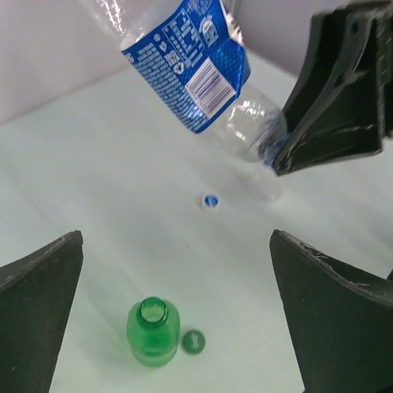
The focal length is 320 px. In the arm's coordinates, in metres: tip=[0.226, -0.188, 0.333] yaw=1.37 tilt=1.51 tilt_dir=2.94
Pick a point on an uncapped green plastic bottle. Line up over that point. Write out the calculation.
Uncapped green plastic bottle: pixel (154, 332)
Going straight down, the gripper lands at: (171, 344)
Gap right in the image ~ -0.018 m
Gap up in the image ~ 0.003 m
Image right, in the arm's axes = (cos(yaw), sin(yaw)) = (cos(1.37), sin(1.37)) = (0.199, 0.980)
Image up, in the arm's axes = (-sin(yaw), cos(yaw)) = (-0.980, 0.199)
Move = gap right * image right + gap up * image up = -0.018 * (0.199, 0.980) + 0.003 * (-0.980, 0.199) = (-0.007, -0.017) m
Goal = tip + move = (0.226, -0.188) + (-0.007, -0.017) = (0.219, -0.205) m
Distance to move = sqrt((-0.007)**2 + (-0.017)**2) = 0.018 m
Already lined up (within 0.02 m)? 0.018 < 0.02, so yes
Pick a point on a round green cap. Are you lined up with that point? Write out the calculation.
Round green cap: pixel (193, 341)
Going straight down, the gripper lands at: (171, 344)
Gap right in the image ~ 0.029 m
Gap up in the image ~ 0.023 m
Image right, in the arm's axes = (cos(yaw), sin(yaw)) = (cos(1.37), sin(1.37)) = (0.199, 0.980)
Image up, in the arm's axes = (-sin(yaw), cos(yaw)) = (-0.980, 0.199)
Move = gap right * image right + gap up * image up = 0.029 * (0.199, 0.980) + 0.023 * (-0.980, 0.199) = (-0.017, 0.033) m
Goal = tip + move = (0.226, -0.188) + (-0.017, 0.033) = (0.209, -0.155) m
Distance to move = sqrt((-0.017)**2 + 0.033**2) = 0.037 m
Lined up (within 0.02 m)? 0.037 >= 0.02, so no
